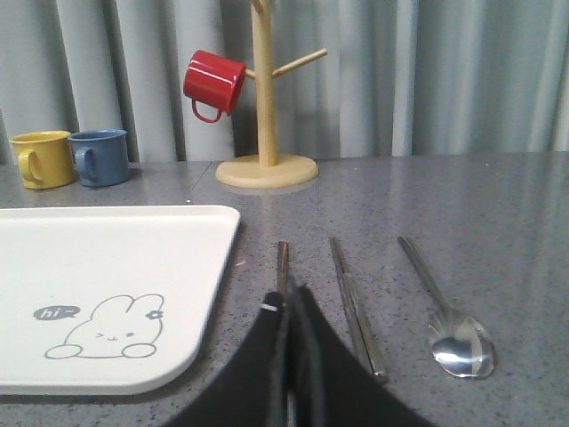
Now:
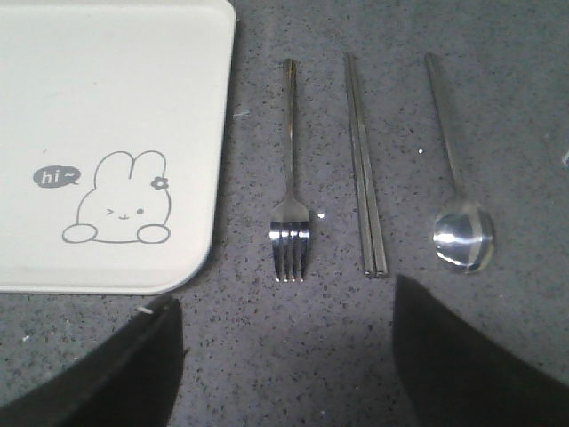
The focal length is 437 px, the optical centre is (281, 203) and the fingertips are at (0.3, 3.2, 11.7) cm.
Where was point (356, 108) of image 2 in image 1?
[341, 264]
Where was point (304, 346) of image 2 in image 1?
out of view
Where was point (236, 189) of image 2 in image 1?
[229, 318]
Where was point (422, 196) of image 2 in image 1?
[413, 321]
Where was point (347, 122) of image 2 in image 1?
[334, 275]
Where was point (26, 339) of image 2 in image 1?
out of view
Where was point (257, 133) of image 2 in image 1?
[252, 283]
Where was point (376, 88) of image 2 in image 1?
[359, 256]
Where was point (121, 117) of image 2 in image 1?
[129, 275]
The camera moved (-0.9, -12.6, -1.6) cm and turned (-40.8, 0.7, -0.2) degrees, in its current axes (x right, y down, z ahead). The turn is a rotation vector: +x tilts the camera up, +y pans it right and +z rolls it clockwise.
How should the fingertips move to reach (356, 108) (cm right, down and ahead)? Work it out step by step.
In image 1: (341, 264)
Lens distortion: small
Corrected for the turn = (341, 264) rotated by (40.8, -0.7, 0.2) degrees = (346, -79)
Disparity in y = -79 - 108 = -187 px
Pixels from centre = -79 - 203 = -282 px
Depth = (focal length · move down - pixels from centre · move ahead) / disparity = (437 · (-12.6) - (-282) · (-1.6)) / (-187) = (-5506.2 - 451.2) / (-187) = -5957.4 / (-187) = 31.9 cm
Right of the camera = (x - centre x) · depth / focal length = (356 - 281) · 31.9 / 437 = 5.5 cm
Down from the camera = (y - centre y) · depth / focal length = (108 - 203) · 31.9 / 437 = -6.9 cm
From the fingertips = (right, down, depth) - fingertips = (5.5, -6.9, 31.9) - (0.3, 3.2, 11.7) = (5.2, -10.1, 20.2) cm
Between the fingers? no
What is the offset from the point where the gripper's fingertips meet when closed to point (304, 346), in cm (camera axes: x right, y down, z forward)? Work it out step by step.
In image 1: out of view, so can't triangulate
Depth by eye ≈ 24.4 cm
Right of the camera = (x - centre x) · depth / focal length = (304 - 281) · 24.4 / 437 = 1.3 cm
Down from the camera = (y - centre y) · depth / focal length = (346 - 203) · 24.4 / 437 = 8.0 cm
From the fingertips = (right, down, depth) - fingertips = (1.3, 8.0, 24.4) - (0.3, 3.2, 11.7) = (1.0, 4.8, 12.7) cm
Between the fingers? no
